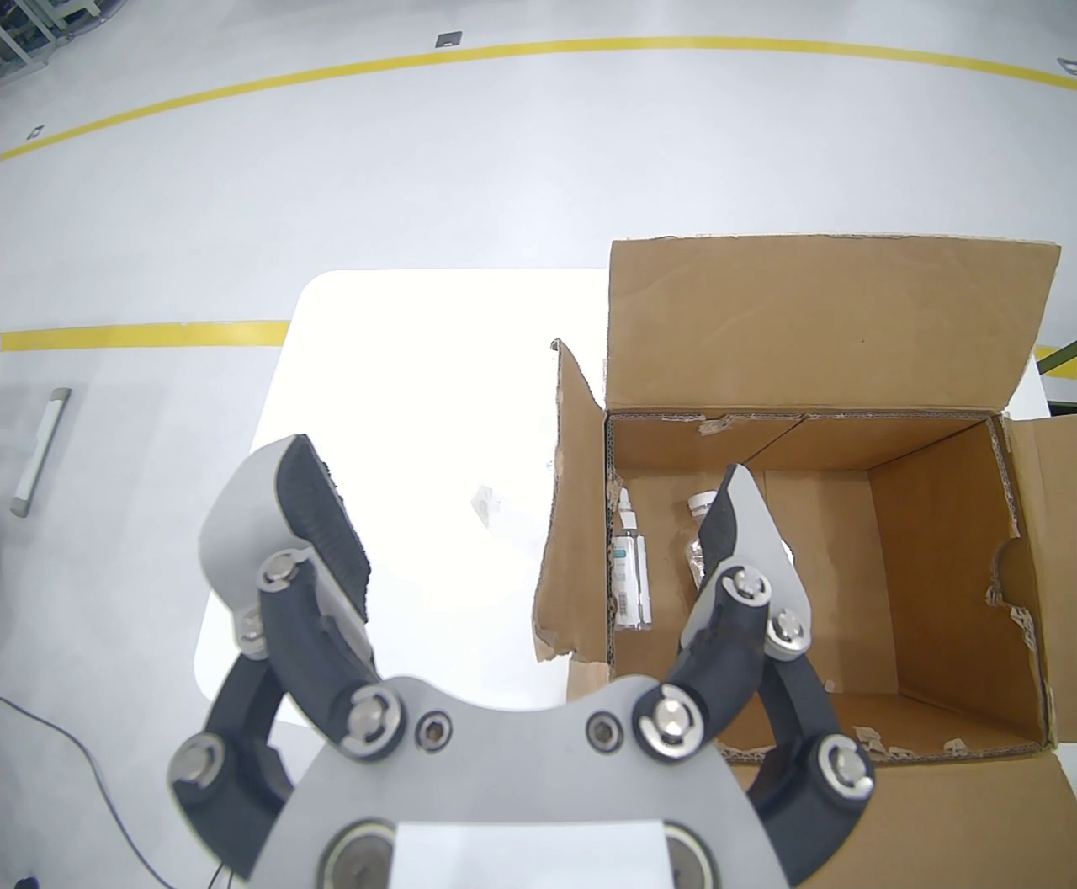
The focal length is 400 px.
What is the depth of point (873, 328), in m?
0.27
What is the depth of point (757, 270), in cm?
25.9
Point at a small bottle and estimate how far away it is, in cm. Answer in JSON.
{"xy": [629, 550], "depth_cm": 40.0}
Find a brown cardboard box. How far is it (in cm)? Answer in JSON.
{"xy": [858, 371], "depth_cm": 28.0}
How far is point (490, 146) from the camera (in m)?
1.49
